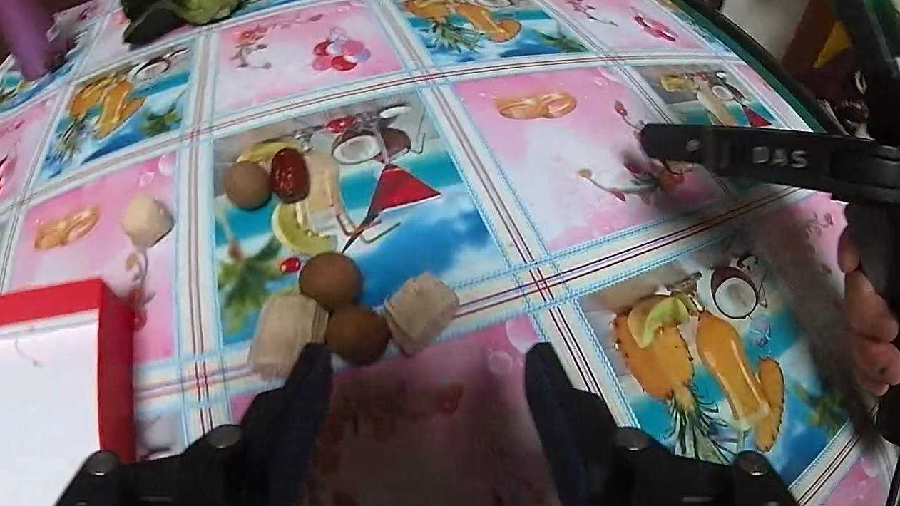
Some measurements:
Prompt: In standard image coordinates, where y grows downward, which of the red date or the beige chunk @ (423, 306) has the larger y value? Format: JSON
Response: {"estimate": "the beige chunk"}

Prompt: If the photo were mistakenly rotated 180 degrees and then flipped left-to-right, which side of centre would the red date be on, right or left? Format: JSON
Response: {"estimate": "left"}

